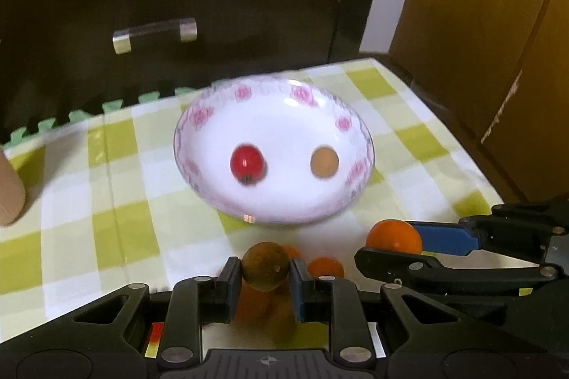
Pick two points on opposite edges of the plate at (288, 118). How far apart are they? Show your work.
Actual size ≈ 18.0 cm
Edges: (174, 146), (374, 153)
Size in pixels = √((374 - 174)² + (153 - 146)²) = 200 px
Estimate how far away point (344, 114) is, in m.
0.300
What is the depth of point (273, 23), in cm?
32.0
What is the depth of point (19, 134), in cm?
28.0
